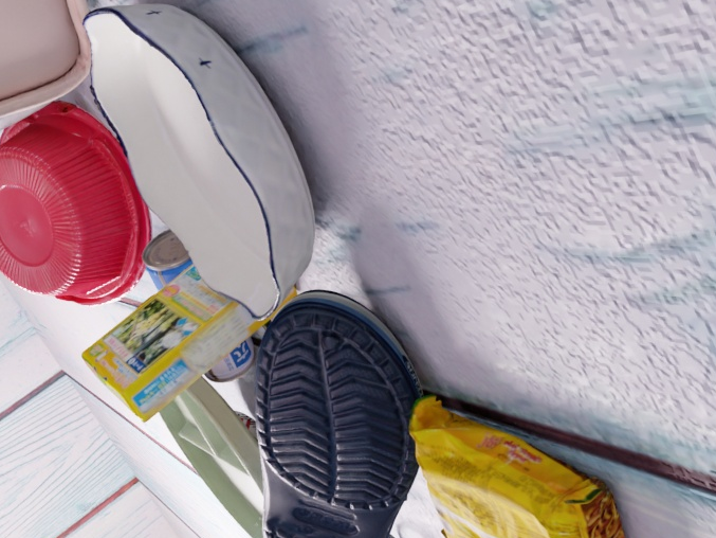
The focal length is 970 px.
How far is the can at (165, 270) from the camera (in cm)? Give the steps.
Endpoints: (158, 233), (241, 377)
Physical size ≈ 13.8 cm
Size in the image = √((241 - 158)² + (377 - 233)²) = 166 px
Depth = focal length · physical size / size in the image = 970 · 13.8 / 166 = 80.6 cm
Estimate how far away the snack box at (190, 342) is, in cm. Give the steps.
Endpoints: (142, 420), (275, 312)
Physical size ≈ 12.0 cm
Size in the image = √((275 - 142)² + (420 - 312)²) = 171 px
Depth = focal length · physical size / size in the image = 970 · 12.0 / 171 = 68.1 cm
